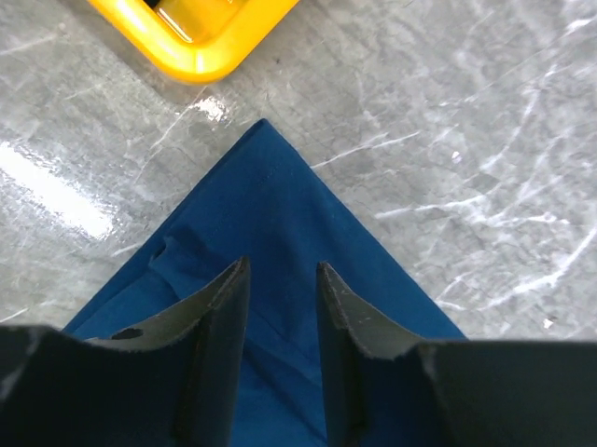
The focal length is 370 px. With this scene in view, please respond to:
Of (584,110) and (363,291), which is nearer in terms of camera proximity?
(363,291)

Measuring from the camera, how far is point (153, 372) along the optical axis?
2.12 inches

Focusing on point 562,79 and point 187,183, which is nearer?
point 187,183

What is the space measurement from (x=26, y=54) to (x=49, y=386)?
0.574 feet

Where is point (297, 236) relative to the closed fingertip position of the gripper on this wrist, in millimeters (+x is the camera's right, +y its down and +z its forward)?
(6, -12, 61)

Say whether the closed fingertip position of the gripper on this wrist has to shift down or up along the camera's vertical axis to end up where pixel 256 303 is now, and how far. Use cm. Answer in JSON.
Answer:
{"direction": "down", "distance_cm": 2.7}

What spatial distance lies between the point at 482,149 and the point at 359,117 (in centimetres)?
9.2

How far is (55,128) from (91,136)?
0.049 ft

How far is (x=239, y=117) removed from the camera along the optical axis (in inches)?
7.39

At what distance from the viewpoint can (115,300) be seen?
0.608ft

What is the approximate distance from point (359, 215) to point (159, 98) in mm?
127

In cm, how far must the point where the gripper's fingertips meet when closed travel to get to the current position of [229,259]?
5.8

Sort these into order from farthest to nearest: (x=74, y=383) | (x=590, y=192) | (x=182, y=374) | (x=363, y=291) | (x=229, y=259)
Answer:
1. (x=590, y=192)
2. (x=363, y=291)
3. (x=229, y=259)
4. (x=182, y=374)
5. (x=74, y=383)

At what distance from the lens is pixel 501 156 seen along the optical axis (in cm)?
24.4

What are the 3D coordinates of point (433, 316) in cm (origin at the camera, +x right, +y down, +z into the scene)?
(9.5, 6.3, 25.5)

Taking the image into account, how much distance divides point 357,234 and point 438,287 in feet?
0.263

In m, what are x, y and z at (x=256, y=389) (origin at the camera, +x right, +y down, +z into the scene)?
(-0.025, 0.101, 0.223)

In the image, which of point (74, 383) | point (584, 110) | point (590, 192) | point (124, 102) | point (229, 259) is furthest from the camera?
point (590, 192)

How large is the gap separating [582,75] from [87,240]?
32.7 centimetres

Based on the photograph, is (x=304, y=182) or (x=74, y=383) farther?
(x=304, y=182)

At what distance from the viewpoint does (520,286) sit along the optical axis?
0.916ft

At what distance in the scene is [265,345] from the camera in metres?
0.216

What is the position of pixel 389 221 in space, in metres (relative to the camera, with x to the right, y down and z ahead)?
(0.058, -0.003, 0.229)

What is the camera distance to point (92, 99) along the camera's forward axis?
0.547 feet

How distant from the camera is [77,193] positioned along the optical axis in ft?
0.571

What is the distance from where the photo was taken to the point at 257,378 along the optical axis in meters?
0.221

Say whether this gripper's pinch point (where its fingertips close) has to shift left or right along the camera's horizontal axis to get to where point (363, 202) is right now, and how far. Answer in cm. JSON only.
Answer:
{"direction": "right", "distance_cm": 4.6}
